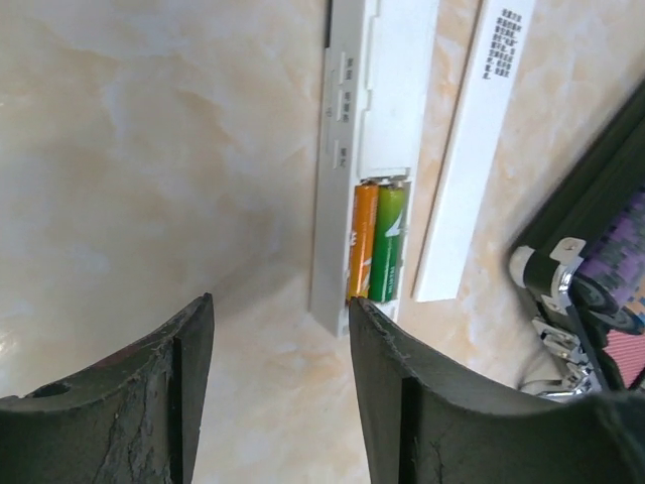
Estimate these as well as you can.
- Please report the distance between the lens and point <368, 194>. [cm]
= 14.6
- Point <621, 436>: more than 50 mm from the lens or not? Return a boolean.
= false
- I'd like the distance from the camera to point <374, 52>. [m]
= 0.131
